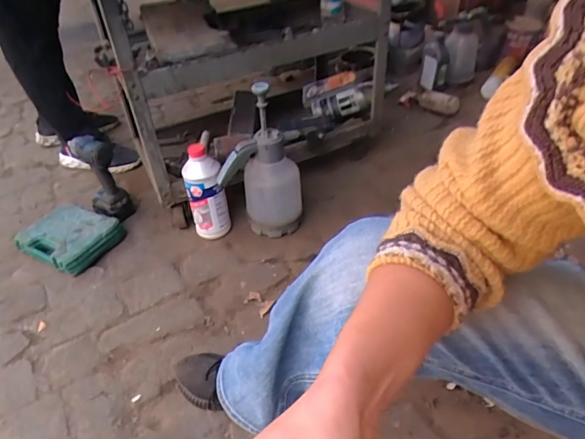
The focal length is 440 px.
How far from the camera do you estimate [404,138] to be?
1.587 meters

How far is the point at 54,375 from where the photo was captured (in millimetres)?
848

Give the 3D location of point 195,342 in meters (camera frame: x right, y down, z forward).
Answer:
(-0.201, 0.256, 0.911)

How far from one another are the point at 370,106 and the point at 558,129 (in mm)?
1198

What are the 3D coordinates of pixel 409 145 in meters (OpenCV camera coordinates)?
(0.407, -0.256, 1.563)

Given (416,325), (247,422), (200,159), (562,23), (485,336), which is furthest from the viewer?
(200,159)

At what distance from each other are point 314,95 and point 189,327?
878 mm

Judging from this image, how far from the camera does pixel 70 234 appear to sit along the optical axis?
1.065m

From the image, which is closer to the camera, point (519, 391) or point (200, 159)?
point (519, 391)

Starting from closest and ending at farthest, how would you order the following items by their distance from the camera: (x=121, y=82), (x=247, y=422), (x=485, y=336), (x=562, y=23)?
1. (x=562, y=23)
2. (x=485, y=336)
3. (x=247, y=422)
4. (x=121, y=82)

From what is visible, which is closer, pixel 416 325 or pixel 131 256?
pixel 416 325

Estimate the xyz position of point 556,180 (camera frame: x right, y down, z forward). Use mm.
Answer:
(150, -22, 259)

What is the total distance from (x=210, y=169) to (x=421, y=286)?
2.536ft

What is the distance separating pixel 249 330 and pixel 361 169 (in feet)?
2.263

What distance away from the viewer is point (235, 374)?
0.672 meters

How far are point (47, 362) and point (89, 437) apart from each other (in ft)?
0.618

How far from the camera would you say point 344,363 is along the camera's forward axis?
0.282 metres

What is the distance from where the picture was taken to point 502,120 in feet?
1.067

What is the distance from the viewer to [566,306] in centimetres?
44.1

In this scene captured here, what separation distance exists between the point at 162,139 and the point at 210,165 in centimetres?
29.2

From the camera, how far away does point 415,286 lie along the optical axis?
0.339m

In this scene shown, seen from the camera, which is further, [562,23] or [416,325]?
[416,325]

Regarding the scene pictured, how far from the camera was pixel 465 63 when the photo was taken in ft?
6.168
